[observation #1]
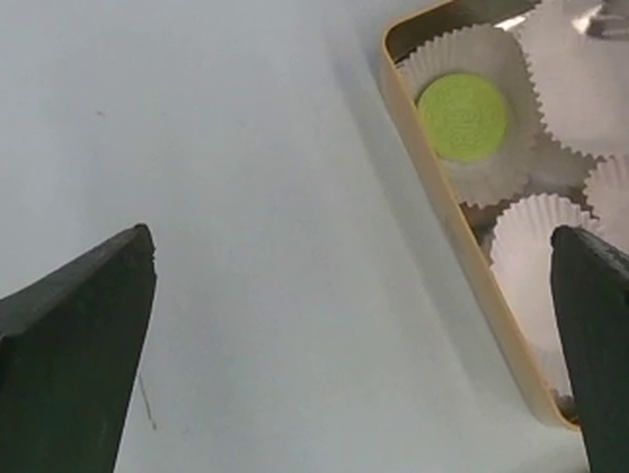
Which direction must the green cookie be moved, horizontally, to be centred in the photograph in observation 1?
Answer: left
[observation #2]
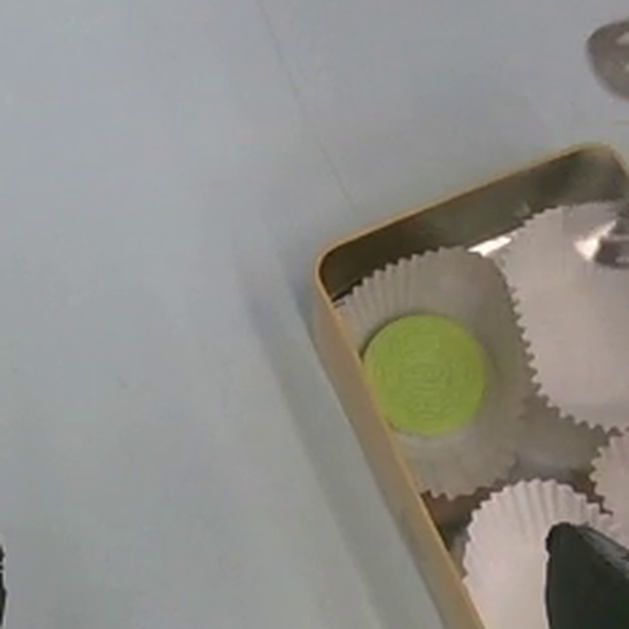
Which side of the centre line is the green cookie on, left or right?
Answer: right
